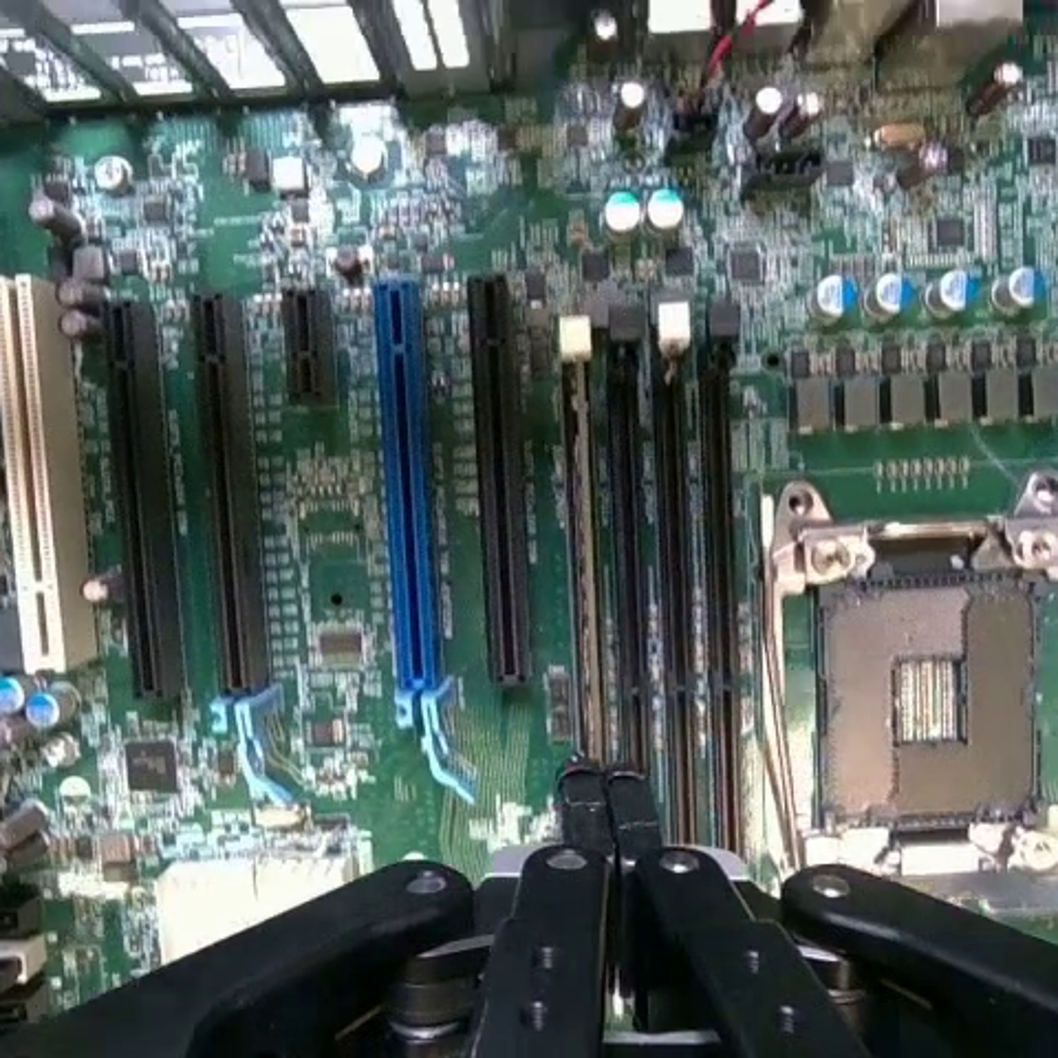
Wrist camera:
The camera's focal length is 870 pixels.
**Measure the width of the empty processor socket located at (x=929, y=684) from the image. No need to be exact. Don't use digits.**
five centimetres

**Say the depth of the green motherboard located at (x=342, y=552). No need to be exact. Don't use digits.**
twenty centimetres

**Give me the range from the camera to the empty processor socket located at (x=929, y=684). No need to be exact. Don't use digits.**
twenty centimetres

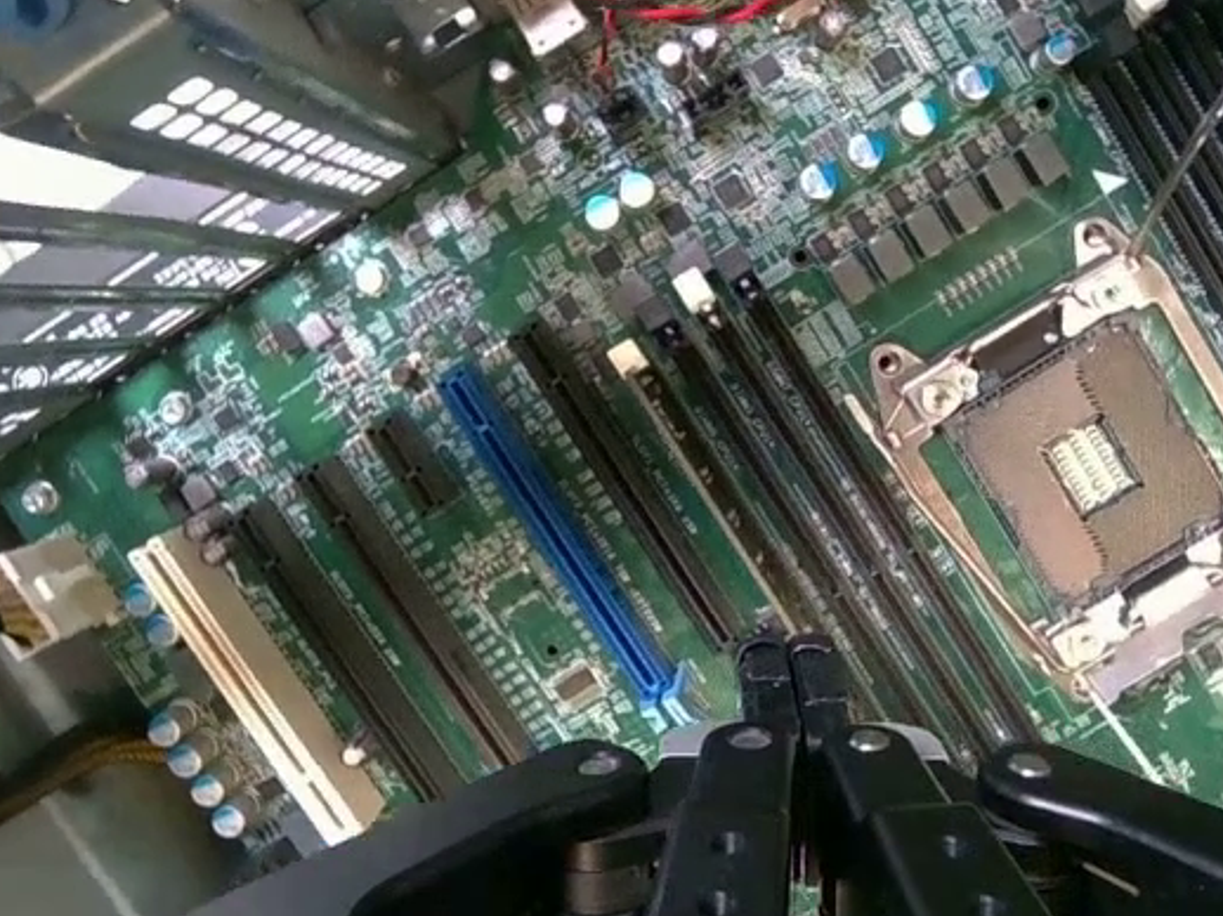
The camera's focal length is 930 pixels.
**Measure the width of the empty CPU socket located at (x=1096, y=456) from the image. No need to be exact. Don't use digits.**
five centimetres

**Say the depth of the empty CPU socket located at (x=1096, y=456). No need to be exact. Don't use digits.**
twenty-two centimetres

